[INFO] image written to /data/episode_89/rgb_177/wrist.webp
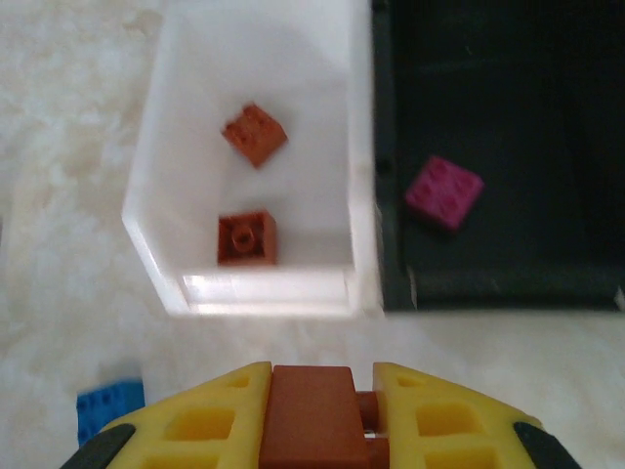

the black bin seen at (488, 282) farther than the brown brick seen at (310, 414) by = 3.9 inches.
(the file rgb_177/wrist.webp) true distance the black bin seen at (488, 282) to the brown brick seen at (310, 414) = 5.0 inches.
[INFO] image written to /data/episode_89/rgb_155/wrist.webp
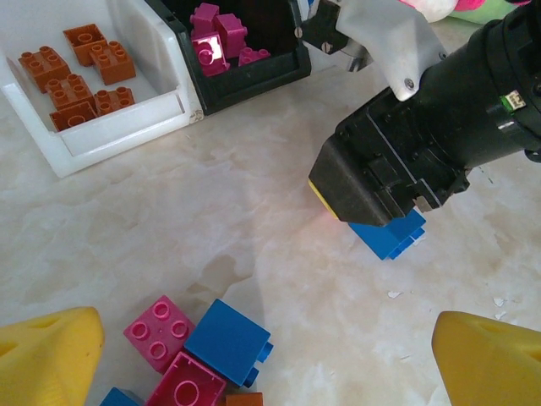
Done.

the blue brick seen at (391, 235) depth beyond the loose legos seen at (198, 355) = 2.1 inches.
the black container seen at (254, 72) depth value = 11.7 inches.
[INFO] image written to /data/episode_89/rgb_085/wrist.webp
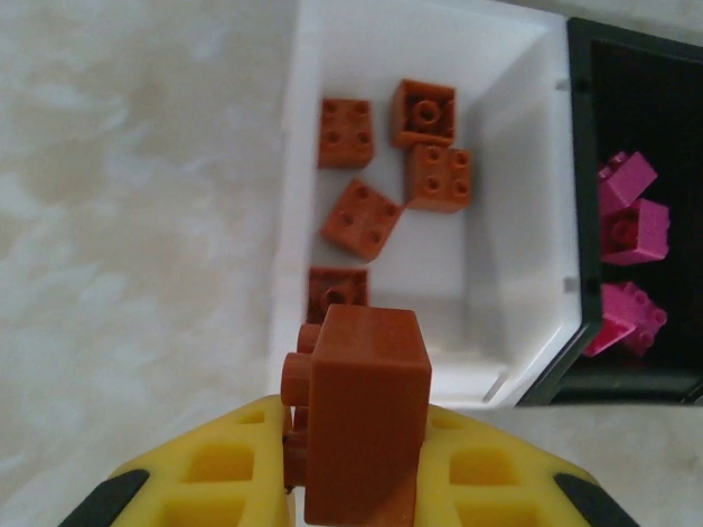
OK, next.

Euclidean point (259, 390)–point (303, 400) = 6.0 inches.
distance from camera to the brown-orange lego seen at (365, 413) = 2.8 inches.
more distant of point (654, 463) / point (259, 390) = Point (654, 463).
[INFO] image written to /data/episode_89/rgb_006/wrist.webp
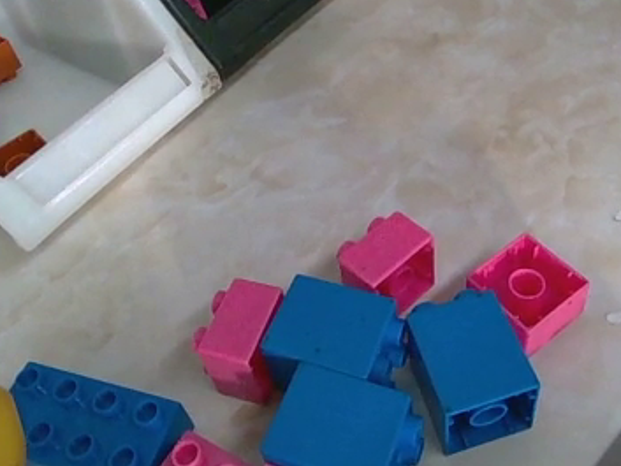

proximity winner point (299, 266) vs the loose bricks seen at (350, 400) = The loose bricks seen at (350, 400).
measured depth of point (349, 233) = 11.9 inches.
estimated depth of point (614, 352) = 9.8 inches.
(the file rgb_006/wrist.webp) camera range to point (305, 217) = 12.3 inches.
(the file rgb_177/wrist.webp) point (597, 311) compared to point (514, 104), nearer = Point (597, 311).
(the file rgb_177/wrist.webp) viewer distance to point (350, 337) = 8.7 inches.
